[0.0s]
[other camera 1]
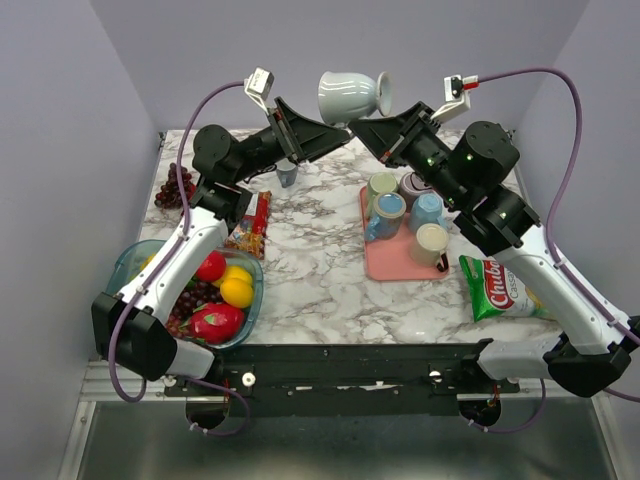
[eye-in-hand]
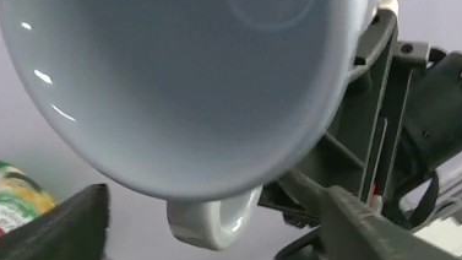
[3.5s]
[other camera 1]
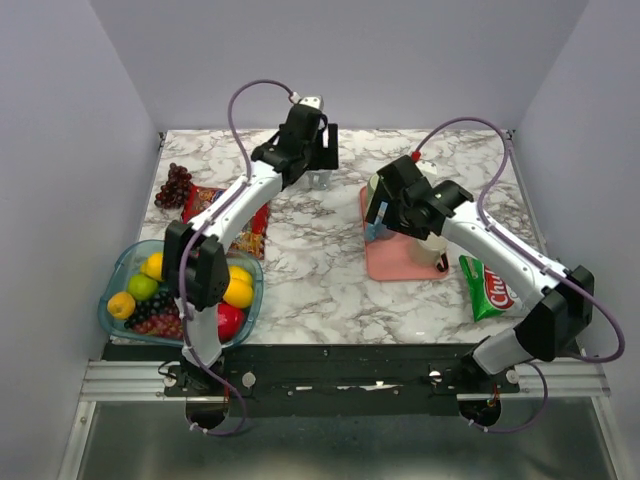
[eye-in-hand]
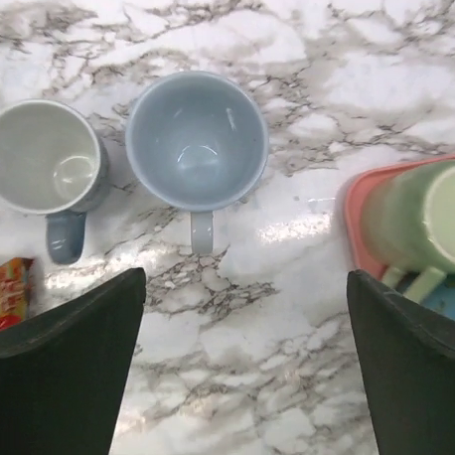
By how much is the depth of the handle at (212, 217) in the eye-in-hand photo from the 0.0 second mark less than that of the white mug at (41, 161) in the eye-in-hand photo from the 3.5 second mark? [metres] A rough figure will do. 0.16
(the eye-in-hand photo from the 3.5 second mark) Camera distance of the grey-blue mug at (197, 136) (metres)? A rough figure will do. 0.30
